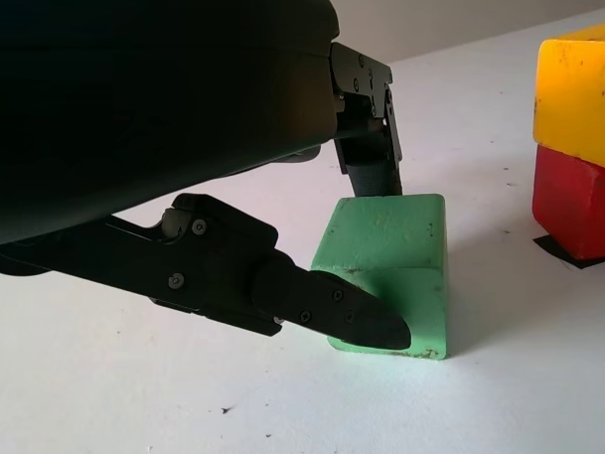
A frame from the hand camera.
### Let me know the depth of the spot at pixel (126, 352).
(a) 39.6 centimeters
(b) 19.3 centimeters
(b)

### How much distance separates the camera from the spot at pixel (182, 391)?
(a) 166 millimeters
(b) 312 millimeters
(a)

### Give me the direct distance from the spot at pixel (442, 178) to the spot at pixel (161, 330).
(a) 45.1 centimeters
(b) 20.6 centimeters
(b)

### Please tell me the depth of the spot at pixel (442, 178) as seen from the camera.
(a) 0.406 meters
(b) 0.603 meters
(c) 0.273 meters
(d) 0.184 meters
(c)

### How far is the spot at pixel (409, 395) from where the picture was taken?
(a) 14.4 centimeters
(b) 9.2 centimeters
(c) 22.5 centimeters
(a)

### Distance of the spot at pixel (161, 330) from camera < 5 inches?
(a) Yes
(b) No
(b)

